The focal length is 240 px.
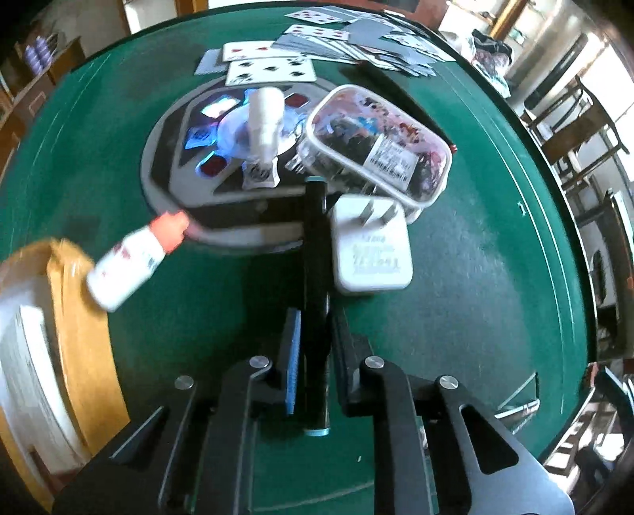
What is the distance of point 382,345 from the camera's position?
13.1 cm

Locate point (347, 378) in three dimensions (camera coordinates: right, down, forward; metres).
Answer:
(0.011, 0.040, 0.074)

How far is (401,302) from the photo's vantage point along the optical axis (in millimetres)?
140

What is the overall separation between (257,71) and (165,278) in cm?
20.8

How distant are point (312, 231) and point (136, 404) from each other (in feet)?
0.497

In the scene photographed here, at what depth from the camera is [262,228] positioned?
5.54 inches

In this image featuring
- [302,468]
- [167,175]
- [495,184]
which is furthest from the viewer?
[495,184]

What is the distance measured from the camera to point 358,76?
7.96 inches

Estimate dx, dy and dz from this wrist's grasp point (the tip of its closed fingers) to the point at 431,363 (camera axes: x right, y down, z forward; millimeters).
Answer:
(74, 31, 1)

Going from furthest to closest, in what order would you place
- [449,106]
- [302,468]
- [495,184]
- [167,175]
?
[449,106] > [495,184] > [167,175] > [302,468]

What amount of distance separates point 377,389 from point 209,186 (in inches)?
5.74

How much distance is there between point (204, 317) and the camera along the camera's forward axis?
0.401 ft

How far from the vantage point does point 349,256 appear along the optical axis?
116mm

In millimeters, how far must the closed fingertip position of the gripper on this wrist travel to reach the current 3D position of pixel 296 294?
18

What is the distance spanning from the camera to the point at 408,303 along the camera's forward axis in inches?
5.53

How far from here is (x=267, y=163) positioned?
0.486 feet

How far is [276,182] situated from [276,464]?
0.175 meters

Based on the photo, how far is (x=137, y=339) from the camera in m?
0.111

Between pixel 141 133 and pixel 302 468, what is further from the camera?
pixel 141 133

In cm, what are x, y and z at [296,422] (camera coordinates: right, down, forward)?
(-1.0, 9.0, 11.3)

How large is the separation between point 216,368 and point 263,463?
0.064 m

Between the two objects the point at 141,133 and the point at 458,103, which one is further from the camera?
the point at 458,103

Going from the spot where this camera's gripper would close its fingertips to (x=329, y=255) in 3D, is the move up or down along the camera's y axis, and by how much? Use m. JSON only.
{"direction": "up", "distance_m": 0.037}

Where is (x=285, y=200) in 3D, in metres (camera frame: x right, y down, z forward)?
(-0.018, -0.036, 0.148)

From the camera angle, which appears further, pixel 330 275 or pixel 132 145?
pixel 132 145

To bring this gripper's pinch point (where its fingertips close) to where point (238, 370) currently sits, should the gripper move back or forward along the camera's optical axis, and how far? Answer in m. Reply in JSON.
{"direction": "back", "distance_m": 0.057}

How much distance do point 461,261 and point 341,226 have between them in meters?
0.101
